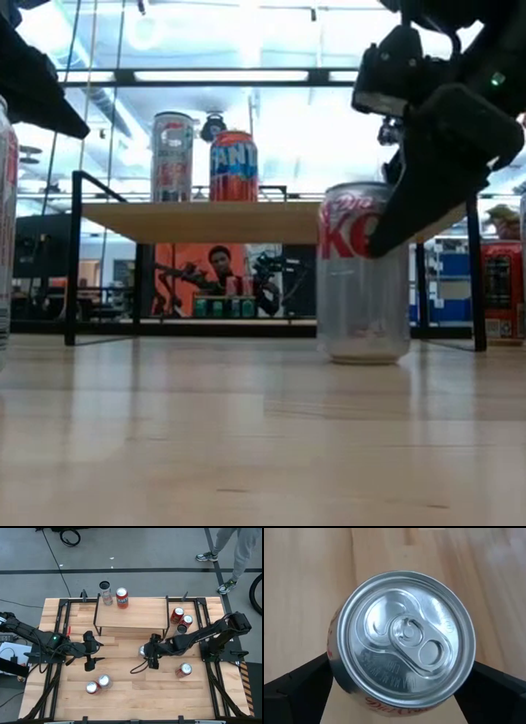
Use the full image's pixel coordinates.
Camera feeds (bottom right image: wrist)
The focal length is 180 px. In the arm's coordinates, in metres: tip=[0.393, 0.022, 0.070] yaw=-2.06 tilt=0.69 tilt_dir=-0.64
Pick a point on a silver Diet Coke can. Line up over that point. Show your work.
Silver Diet Coke can: pixel (402, 639)
Going straight down, the gripper lands at: (391, 657)
Gap right in the picture ≈ -0.005 m, ignoring height (the point only appears right of the landing spot because of the viewpoint)
Gap up in the picture ≈ 0.001 m
Picture right, in the arm's axes = (cos(yaw), sin(yaw)) = (cos(-2.06), sin(-2.06)) = (-0.470, -0.883)
Picture up, in the arm's axes = (-sin(yaw), cos(yaw)) = (0.883, -0.470)
Move = gap right × picture right + gap up × picture up = -0.005 × (-0.470, -0.883) + 0.001 × (0.883, -0.470) = (0.003, 0.004) m
Target = tip + move = (0.393, 0.022) + (0.003, 0.004) = (0.396, 0.026) m
Distance to move = √(0.003² + 0.004²) = 0.005 m
Already lined up (within 0.02 m)? 0.005 < 0.02, so yes
